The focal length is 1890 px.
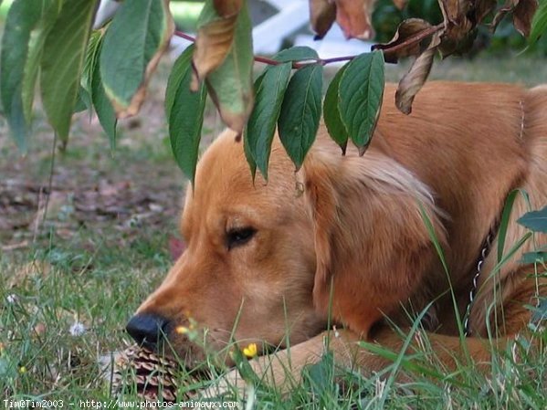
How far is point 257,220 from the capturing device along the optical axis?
5.39 metres

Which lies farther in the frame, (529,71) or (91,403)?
(529,71)

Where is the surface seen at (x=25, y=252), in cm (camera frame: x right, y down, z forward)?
(-110, 21, 834)

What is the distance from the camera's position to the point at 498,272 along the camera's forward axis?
203 inches

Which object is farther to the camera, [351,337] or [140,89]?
[351,337]

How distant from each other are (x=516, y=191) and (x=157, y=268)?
2.98 meters

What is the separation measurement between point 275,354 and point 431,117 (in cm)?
105

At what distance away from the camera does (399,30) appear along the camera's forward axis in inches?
164

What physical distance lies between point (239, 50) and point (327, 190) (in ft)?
8.88

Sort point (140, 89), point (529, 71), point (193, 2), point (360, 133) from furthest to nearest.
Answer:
1. point (193, 2)
2. point (529, 71)
3. point (360, 133)
4. point (140, 89)

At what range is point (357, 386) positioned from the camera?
4365 mm

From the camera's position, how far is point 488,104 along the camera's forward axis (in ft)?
18.1

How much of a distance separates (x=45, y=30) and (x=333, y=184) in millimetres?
2775

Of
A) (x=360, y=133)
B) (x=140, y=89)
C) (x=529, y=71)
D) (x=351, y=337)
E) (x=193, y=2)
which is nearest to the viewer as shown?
(x=140, y=89)

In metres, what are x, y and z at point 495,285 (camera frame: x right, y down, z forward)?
(0.57, 0.21, 4.88)

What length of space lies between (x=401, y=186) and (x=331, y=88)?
1.16m

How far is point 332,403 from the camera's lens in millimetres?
3818

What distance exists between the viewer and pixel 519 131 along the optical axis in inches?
213

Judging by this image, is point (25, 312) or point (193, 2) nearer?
point (25, 312)

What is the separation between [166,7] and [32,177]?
1010 cm

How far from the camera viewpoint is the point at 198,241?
5601 millimetres

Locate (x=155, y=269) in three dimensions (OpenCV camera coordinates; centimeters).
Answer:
(-48, 27, 772)

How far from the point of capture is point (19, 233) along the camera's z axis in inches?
382
